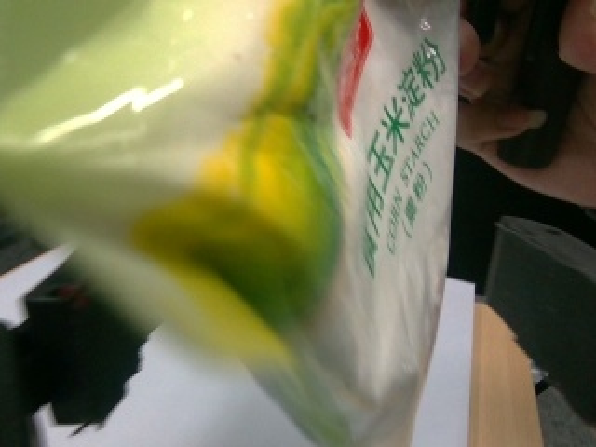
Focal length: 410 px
> Camera distance of the spot at x=462, y=423? Use cm.
29.6
> Measure the spot at x=462, y=423 to the spot at x=574, y=114, straight line. Use cm.
23.0
> What distance separates the spot at x=524, y=56 from the camera? Use cm.
16.2
> Compute the norm of the vector from the spot at x=513, y=69 to the spot at x=593, y=92. Use cm.
3.0
> Distance between the spot at x=524, y=56 and the spot at x=526, y=148 please
Use cm.
3.9
> How far does the spot at x=548, y=155 lie from the point of view of this shot? Use cm.
18.0
> So how far away from us is the spot at x=526, y=148 in this picture? Use cm.
17.9
